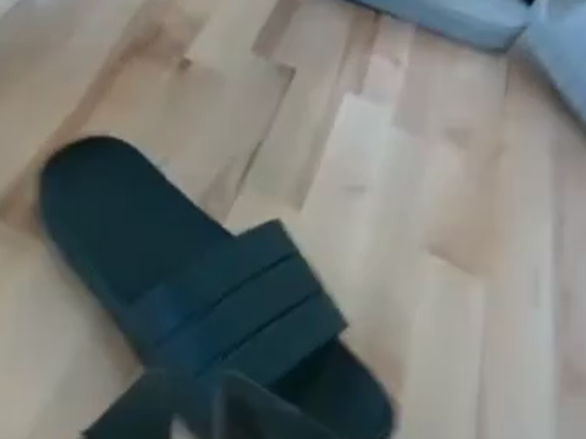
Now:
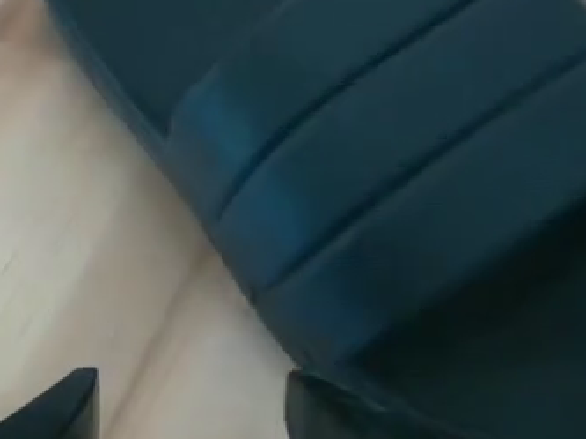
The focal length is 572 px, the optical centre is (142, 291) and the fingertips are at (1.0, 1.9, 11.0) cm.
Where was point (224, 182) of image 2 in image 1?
[162, 334]
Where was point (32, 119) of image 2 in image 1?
[25, 276]
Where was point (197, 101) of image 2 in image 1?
[154, 296]
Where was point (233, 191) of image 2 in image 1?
[165, 339]
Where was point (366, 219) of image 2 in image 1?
[231, 349]
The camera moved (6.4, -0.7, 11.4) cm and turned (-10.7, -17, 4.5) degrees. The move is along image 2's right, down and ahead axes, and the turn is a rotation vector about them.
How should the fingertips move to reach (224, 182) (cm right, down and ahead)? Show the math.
Same point in image 1: (162, 334)
Lens distortion: small
With the camera's turn undone = (162, 334) rotated by (10.7, 17, -4.5) degrees = (339, 217)
Disparity in x = 339 - 224 = 115 px
Pixels from centre = 339 - 142 = 197 px
Depth = (focal length * move right - pixels from centre * move ahead) / disparity = (572 * 6.4 - 197 * 11.4) / 115 = (3660.8 - 2245.8) / 115 = 1415 / 115 = 12.3 cm
Right of the camera = (x - centre x) * depth / focal length = (224 - 142) * 12.3 / 572 = 1.8 cm
Down from the camera = (y - centre y) * depth / focal length = (182 - 291) * 12.3 / 572 = -2.3 cm
From the fingertips = (right, down, depth) - fingertips = (1.8, -2.3, 12.3) - (1.0, 1.9, 11.0) = (0.8, -4.2, 1.3) cm
Between the fingers? no
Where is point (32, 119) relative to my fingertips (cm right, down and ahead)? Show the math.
Same point in image 1: (25, 276)
Lens distortion: small
With the camera's turn undone = (25, 276) rotated by (10.7, 17, -4.5) degrees = (191, 170)
Disparity in x = 191 - 32 = 159 px
Pixels from centre = 191 - 142 = 49 px
Depth = (focal length * move right - pixels from centre * move ahead) / disparity = (572 * 6.4 - 49 * 11.4) / 159 = (3660.8 - 558.6) / 159 = 3102.2 / 159 = 19.5 cm
Right of the camera = (x - centre x) * depth / focal length = (32 - 142) * 19.5 / 572 = -3.8 cm
Down from the camera = (y - centre y) * depth / focal length = (119 - 291) * 19.5 / 572 = -5.9 cm
From the fingertips = (right, down, depth) - fingertips = (-3.8, -5.9, 19.5) - (1.0, 1.9, 11.0) = (-4.8, -7.8, 8.5) cm
Between the fingers? no
